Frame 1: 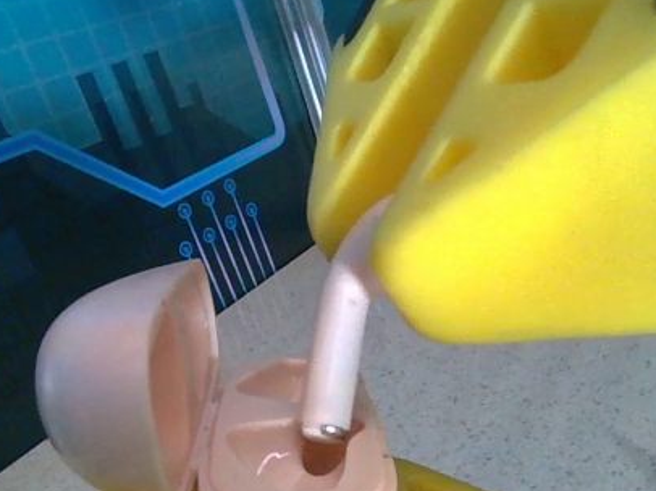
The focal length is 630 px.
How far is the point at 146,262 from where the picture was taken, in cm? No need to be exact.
66
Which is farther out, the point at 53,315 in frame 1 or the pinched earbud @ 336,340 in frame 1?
point at 53,315 in frame 1
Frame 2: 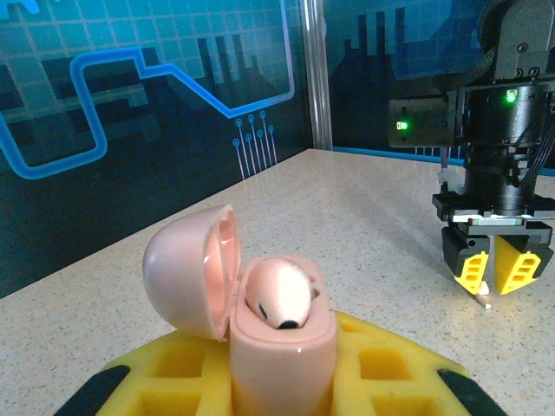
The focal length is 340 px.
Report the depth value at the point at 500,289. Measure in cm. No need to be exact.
34
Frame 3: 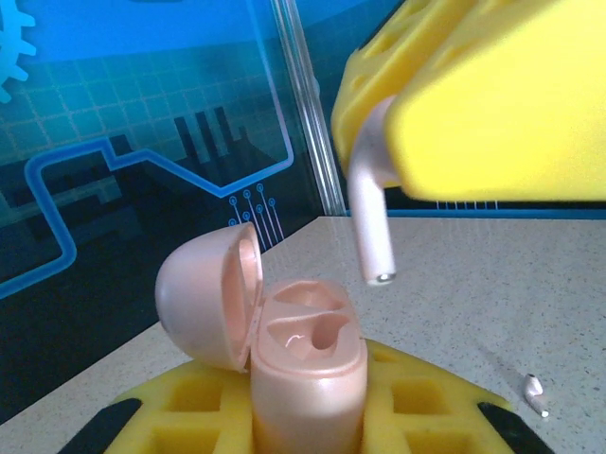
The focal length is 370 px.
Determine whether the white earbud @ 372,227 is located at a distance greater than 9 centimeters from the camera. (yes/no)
No
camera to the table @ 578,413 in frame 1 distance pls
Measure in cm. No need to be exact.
39
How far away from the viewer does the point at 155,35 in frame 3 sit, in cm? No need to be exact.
59
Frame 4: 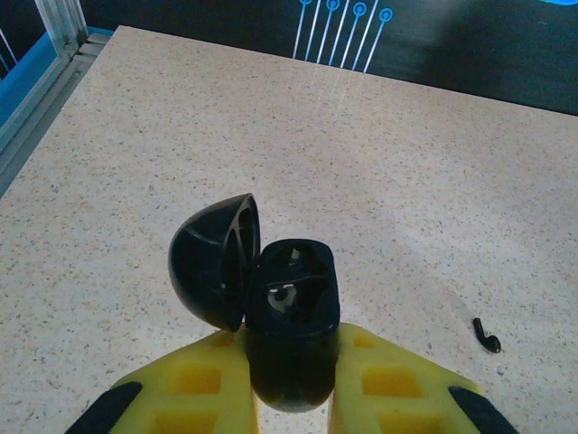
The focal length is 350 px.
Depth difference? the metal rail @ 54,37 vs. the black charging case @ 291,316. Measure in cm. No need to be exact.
40
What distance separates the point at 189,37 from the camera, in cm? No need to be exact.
51
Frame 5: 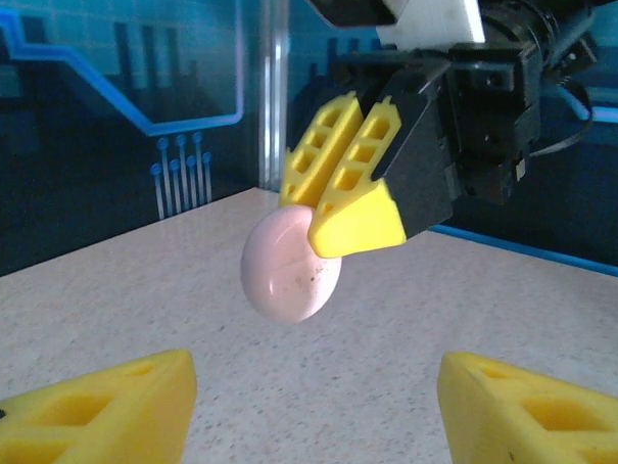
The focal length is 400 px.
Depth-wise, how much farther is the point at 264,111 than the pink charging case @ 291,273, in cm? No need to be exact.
65
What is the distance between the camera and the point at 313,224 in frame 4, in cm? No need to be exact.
36
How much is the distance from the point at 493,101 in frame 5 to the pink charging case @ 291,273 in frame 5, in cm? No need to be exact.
11
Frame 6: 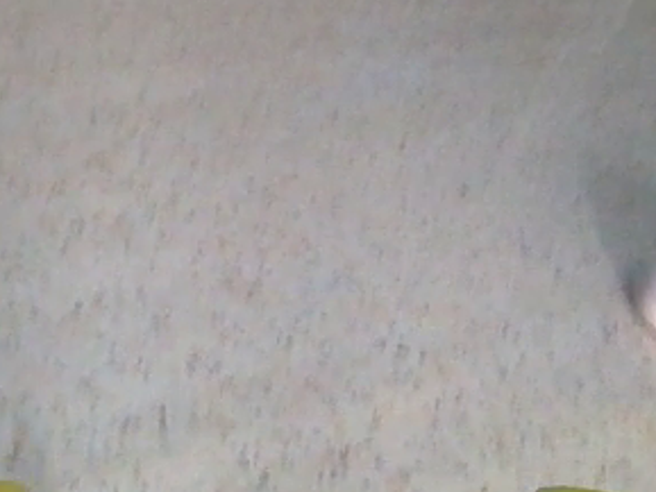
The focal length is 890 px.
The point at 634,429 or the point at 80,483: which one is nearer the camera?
point at 80,483
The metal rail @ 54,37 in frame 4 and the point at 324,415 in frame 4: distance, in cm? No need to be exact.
57
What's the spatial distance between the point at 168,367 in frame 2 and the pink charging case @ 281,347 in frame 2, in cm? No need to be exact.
3
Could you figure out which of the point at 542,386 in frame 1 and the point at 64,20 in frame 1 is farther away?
point at 64,20 in frame 1
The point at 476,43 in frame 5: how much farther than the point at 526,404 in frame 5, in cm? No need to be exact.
9
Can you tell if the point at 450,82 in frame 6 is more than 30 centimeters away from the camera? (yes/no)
Yes
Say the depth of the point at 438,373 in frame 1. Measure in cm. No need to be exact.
48
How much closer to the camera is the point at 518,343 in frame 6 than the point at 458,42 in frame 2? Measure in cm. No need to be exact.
28
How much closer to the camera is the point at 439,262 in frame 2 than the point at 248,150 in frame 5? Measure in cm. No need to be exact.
41
